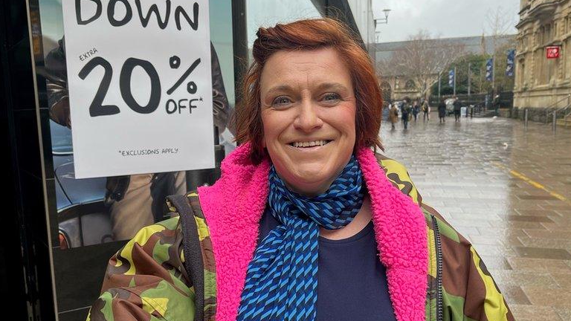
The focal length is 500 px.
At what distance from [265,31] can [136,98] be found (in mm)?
1492

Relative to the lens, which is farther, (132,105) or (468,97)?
(468,97)

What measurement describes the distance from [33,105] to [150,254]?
1.98 metres

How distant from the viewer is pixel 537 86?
131ft

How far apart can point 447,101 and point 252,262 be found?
61699 millimetres

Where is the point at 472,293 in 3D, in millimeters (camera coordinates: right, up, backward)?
(520, -370, -1420)

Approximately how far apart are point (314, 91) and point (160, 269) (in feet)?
2.26

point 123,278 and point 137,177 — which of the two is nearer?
point 123,278

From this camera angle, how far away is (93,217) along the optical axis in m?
2.84

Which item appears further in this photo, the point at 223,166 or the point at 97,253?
the point at 97,253

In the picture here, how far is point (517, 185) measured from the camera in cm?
990

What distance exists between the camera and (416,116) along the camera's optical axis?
43.7 m

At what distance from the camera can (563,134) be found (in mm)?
23803

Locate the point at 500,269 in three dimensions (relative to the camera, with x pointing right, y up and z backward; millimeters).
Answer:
(2138, -1084, -5083)

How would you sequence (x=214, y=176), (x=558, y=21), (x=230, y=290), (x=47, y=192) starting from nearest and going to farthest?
(x=230, y=290) → (x=47, y=192) → (x=214, y=176) → (x=558, y=21)

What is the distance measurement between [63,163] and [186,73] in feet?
2.88

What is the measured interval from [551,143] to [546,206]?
12.6m

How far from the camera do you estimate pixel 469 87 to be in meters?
64.6

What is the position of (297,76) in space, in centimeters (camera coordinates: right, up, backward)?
(4, 25, -151)

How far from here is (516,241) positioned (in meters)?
6.07

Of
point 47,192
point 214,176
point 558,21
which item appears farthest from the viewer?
point 558,21

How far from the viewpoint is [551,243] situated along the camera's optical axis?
5.99 metres

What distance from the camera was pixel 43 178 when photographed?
267 cm
